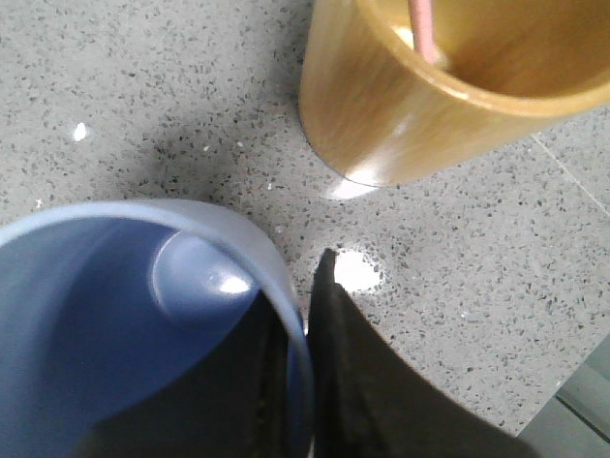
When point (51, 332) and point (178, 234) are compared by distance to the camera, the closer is point (51, 332).
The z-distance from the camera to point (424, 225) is 224 mm.
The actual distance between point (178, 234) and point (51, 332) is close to 76 mm.
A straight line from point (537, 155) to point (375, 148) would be 121 mm long.
